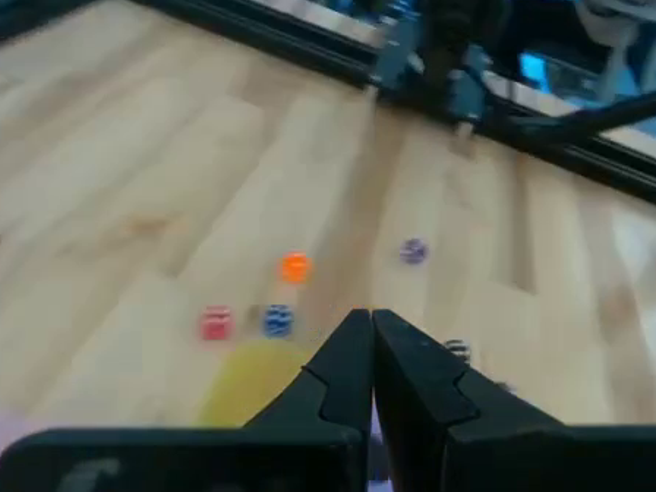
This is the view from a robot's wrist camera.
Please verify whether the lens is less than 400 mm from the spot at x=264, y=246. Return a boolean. True
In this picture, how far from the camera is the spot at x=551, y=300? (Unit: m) 0.364 m.
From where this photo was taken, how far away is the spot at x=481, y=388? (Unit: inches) 2.7 in.
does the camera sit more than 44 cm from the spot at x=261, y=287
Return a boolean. False
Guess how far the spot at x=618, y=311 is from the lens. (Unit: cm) 37.7 cm.
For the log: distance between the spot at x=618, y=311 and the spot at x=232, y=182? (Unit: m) 0.324 m.
